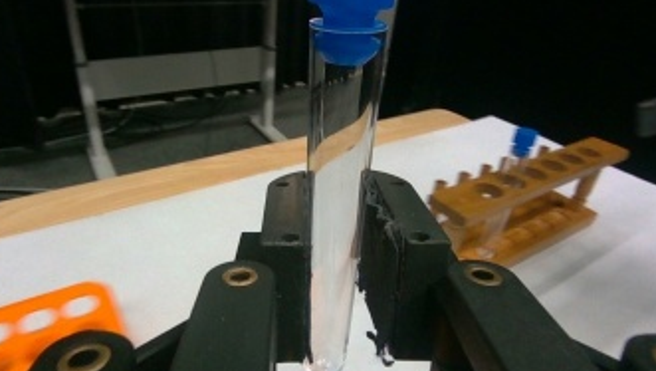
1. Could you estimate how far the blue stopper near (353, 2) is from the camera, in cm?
6.5 cm from the camera.
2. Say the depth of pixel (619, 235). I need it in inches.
The camera is 18.0 in from pixel (619, 235).
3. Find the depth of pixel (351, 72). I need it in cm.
7.1 cm.
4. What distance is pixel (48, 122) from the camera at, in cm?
I'd say 193.9 cm.
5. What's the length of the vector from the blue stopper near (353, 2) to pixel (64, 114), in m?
Best guess: 2.316 m.
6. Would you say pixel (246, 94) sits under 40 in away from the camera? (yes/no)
no
